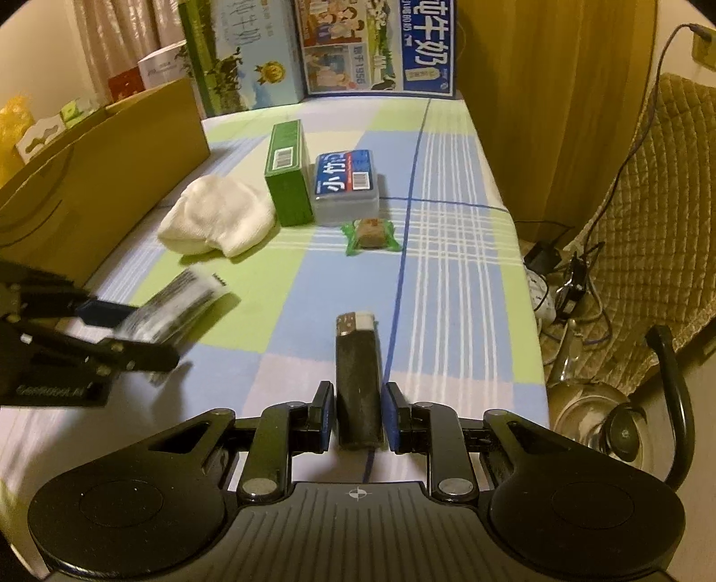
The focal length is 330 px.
- Compare the spot at pixel (547, 483) with the spot at pixel (126, 151): which one is closer to the camera?
= spot at pixel (547, 483)
- Compare the spot at pixel (526, 368) with the spot at pixel (240, 183): which one is closer to the camera?
= spot at pixel (526, 368)
- Compare the spot at pixel (369, 328) with the spot at pixel (314, 151): which one is closer to the camera?
= spot at pixel (369, 328)
- Guess how far the spot at pixel (445, 328) is from the lens. Answer in mm. Number only.
= 201
- If you measured straight from the spot at pixel (369, 328) to the spot at pixel (526, 368) with a ruler, what would you get? Answer in mm. Number only.
= 96
- If you measured straight from the spot at pixel (445, 328) to the spot at pixel (126, 151) with a ruler, what would you get? Answer in mm. Number only.
= 365
